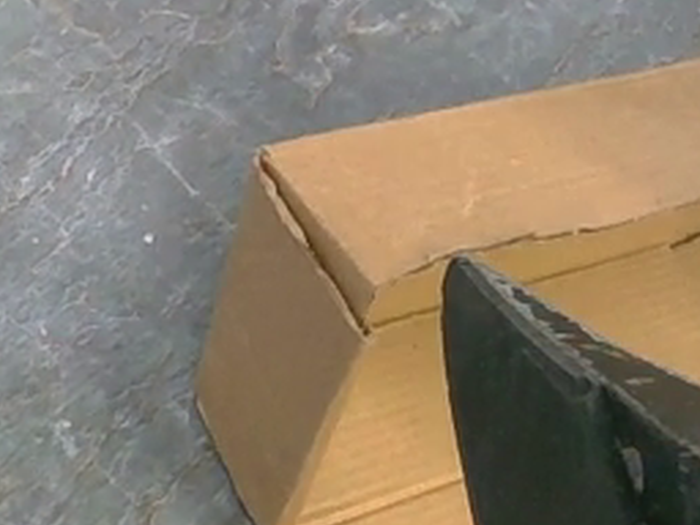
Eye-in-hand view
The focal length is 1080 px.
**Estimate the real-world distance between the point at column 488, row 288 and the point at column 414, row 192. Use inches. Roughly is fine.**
4 in

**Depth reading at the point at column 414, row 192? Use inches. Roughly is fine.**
9 in

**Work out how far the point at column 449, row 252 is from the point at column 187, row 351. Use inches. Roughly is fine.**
4 in

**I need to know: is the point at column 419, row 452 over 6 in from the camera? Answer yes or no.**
Yes

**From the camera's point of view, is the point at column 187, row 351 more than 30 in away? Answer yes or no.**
No

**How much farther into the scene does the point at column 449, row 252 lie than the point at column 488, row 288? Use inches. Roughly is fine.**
3 in

